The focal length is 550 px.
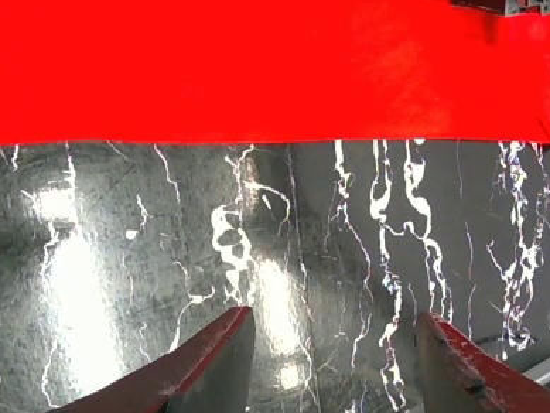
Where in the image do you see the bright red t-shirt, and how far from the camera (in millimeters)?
[200,20], 338 millimeters

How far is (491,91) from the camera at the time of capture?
1.545ft

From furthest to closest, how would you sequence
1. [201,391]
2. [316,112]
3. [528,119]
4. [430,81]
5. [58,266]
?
1. [528,119]
2. [430,81]
3. [316,112]
4. [58,266]
5. [201,391]

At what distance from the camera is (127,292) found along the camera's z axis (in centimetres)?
32.7

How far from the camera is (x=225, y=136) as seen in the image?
34.9 centimetres

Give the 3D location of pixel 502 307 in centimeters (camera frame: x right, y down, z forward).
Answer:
(22.2, 9.8, 51.1)

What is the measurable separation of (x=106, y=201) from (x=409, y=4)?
26.3 centimetres

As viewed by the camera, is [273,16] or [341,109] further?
[341,109]

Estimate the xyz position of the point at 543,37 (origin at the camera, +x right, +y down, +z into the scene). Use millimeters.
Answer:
(255, -161, 508)

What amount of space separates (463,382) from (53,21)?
11.12 inches

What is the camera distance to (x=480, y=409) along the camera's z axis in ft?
0.259

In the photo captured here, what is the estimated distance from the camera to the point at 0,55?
0.289 m

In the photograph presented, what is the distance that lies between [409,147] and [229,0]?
17.9cm

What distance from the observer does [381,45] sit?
40.7cm

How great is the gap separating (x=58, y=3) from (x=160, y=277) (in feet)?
0.508

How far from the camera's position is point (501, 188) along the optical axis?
0.500 metres

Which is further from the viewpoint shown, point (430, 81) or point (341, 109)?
point (430, 81)

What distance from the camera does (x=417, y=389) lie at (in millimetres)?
454
